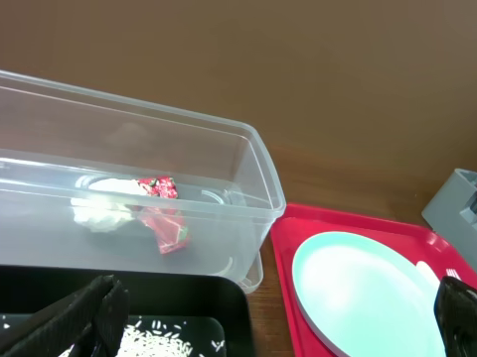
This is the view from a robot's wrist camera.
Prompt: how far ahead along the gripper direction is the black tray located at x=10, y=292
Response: About 0.092 meters

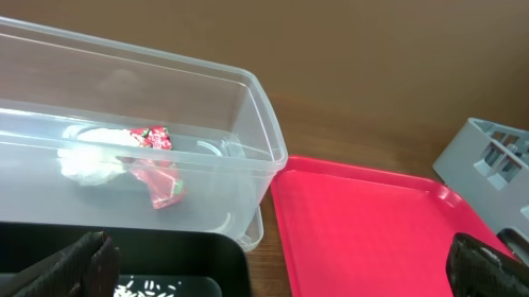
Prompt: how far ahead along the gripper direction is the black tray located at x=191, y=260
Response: About 0.123 meters

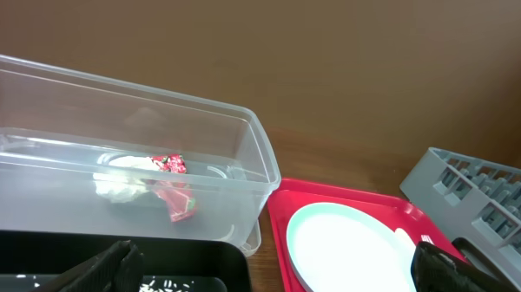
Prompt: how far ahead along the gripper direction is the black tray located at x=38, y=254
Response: About 0.092 meters

